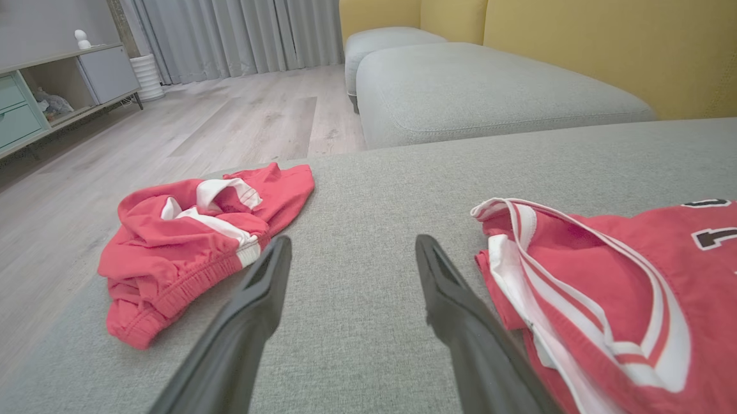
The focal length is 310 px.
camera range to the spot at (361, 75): 133.4 cm.
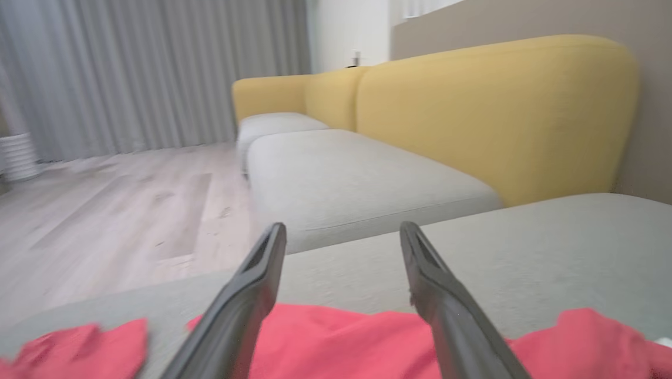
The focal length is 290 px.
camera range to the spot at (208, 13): 307.1 cm.
